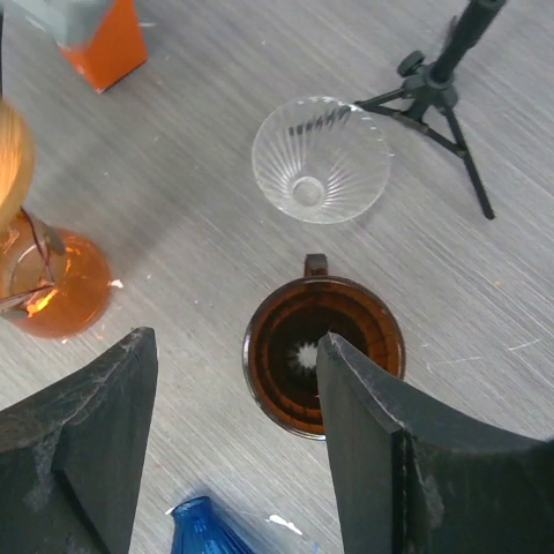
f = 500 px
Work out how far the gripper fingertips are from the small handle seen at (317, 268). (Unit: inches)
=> 8.0 in
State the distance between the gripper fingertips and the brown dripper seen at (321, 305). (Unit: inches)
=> 8.6 in
